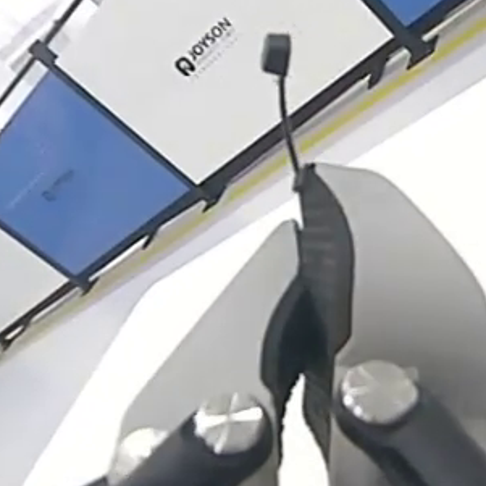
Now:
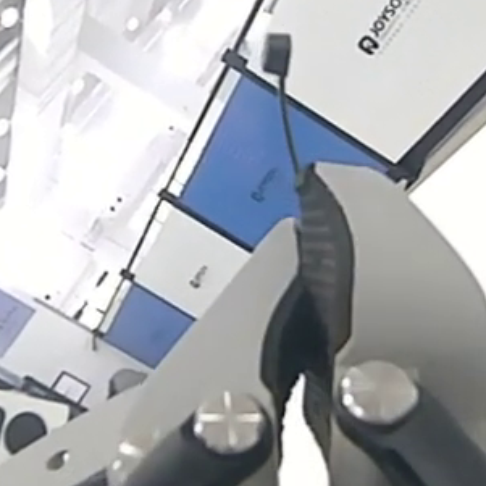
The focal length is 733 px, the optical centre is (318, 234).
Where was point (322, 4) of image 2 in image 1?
[149, 10]
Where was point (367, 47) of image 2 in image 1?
[183, 68]
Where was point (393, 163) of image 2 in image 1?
[194, 184]
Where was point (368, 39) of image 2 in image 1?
[186, 60]
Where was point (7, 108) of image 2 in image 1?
out of view
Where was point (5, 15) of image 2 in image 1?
out of view
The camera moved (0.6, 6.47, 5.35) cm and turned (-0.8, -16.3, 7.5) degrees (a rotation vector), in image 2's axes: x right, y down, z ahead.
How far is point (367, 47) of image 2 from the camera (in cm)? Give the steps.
In image 1: (183, 68)
Lens distortion: small
Without the rotation = (183, 68) rotated by (0.8, 16.3, -7.5) degrees = (372, 65)
Shift in y = 65 - 47 = 18 px
Pixels from centre = 65 - 234 = -169 px
Depth = (focal length * move down - pixels from centre * move ahead) / shift = (733 * 6.47 - (-169) * 5.35) / 18 = (4742.51 - (-904.15)) / 18 = 5646.66 / 18 = 313.7 cm
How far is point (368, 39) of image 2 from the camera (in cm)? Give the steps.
In image 1: (186, 60)
Lens distortion: small
Without the rotation = (186, 60) rotated by (0.8, 16.3, -7.5) degrees = (374, 57)
Shift in y = 57 - 39 = 18 px
Pixels from centre = 57 - 234 = -177 px
Depth = (focal length * move down - pixels from centre * move ahead) / shift = (733 * 6.47 - (-177) * 5.35) / 18 = (4742.51 - (-946.95)) / 18 = 5689.46 / 18 = 316.1 cm
